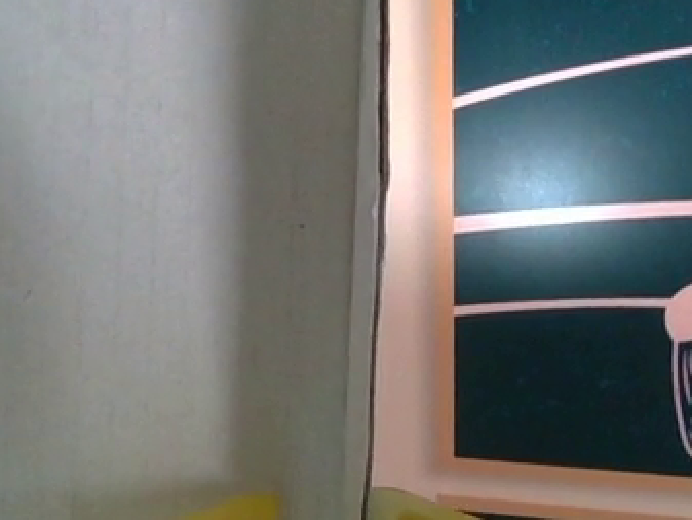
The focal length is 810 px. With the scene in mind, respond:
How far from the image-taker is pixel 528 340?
492mm

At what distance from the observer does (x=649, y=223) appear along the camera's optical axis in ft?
1.473

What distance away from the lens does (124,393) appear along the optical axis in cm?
10.4

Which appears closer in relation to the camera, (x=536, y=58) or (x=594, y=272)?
(x=536, y=58)

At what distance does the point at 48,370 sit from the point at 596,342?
42.3cm

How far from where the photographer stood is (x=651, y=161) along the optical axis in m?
0.435

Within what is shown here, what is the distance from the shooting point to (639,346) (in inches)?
18.96

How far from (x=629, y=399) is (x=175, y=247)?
1.463ft

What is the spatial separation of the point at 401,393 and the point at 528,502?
0.370 ft

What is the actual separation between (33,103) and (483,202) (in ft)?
1.229

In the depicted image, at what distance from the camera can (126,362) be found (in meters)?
0.104

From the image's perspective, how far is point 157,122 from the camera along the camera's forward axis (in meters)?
0.103

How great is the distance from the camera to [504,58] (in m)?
0.425

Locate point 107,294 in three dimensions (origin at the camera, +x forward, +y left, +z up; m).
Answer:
(0.104, 0.031, -0.005)

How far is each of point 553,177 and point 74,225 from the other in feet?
1.232

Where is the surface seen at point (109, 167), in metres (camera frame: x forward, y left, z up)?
(0.104, 0.031, 0.012)

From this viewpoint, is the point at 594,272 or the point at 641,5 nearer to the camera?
the point at 641,5

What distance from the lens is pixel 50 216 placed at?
0.347ft

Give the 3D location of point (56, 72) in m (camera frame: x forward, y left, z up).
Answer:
(0.105, 0.039, 0.025)

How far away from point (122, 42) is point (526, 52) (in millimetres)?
350
